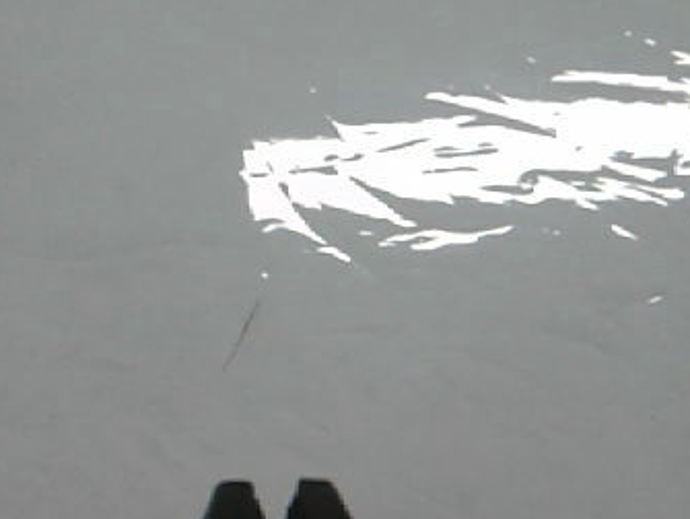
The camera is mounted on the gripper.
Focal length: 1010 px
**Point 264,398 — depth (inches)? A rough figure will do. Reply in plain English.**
The distance from the camera to point 264,398 is 9 in.

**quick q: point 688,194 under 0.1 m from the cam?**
nope

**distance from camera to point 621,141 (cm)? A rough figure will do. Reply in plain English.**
Looking through the camera, point 621,141 is about 25 cm away.

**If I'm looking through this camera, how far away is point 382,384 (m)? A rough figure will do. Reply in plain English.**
Point 382,384 lies at roughly 0.22 m from the camera.

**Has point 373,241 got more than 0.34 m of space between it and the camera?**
nope

